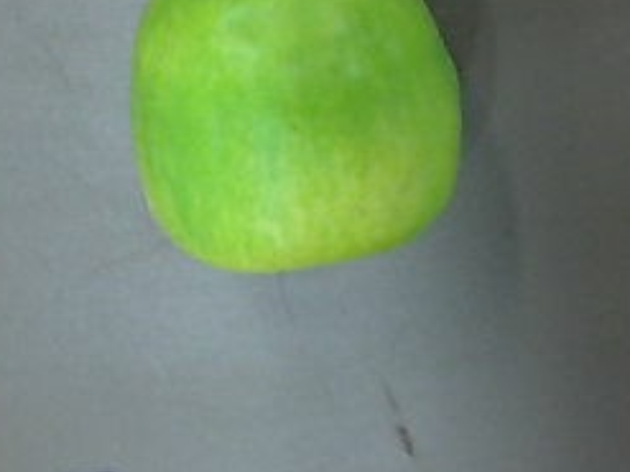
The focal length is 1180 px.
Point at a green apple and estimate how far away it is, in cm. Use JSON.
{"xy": [292, 70], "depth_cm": 25.3}
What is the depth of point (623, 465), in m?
0.356
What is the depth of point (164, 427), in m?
0.356
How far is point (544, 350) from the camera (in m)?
0.347
